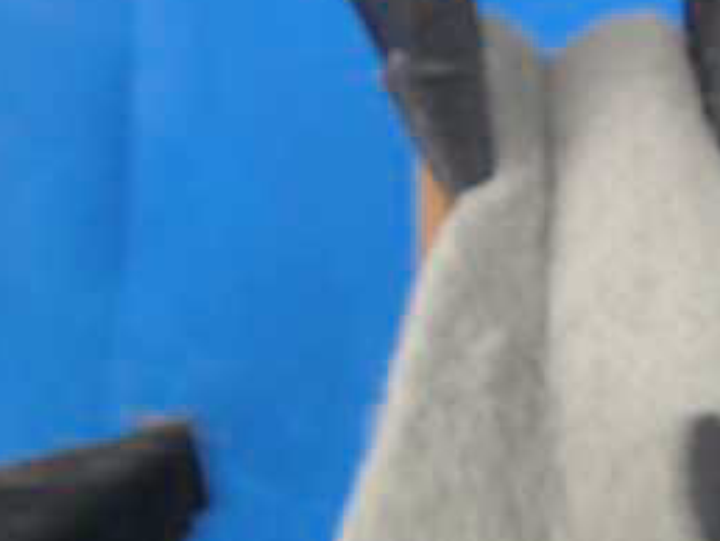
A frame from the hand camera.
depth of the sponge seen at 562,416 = 23.2 cm
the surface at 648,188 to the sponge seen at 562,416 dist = 3.6 cm
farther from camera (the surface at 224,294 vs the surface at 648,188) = the surface at 224,294
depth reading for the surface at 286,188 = 46.9 cm
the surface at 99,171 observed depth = 48.2 cm
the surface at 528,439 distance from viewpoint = 23.0 cm
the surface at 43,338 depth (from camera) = 44.5 cm
